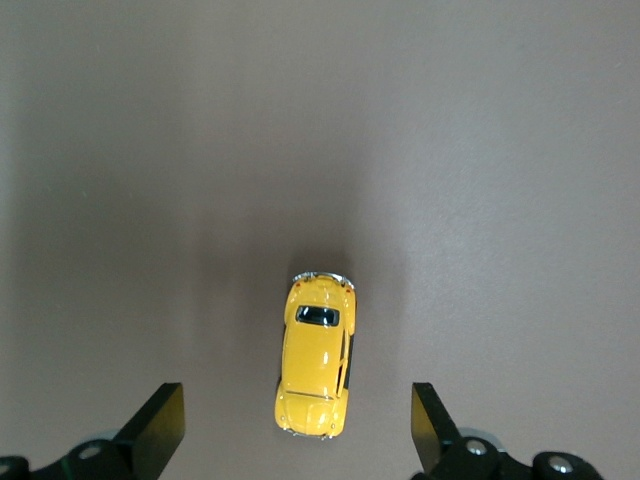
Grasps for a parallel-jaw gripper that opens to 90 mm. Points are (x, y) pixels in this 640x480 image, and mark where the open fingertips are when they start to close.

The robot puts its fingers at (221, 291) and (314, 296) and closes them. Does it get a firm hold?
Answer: No

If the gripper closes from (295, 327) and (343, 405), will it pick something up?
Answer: No

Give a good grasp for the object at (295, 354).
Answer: [[274, 341], [369, 355]]

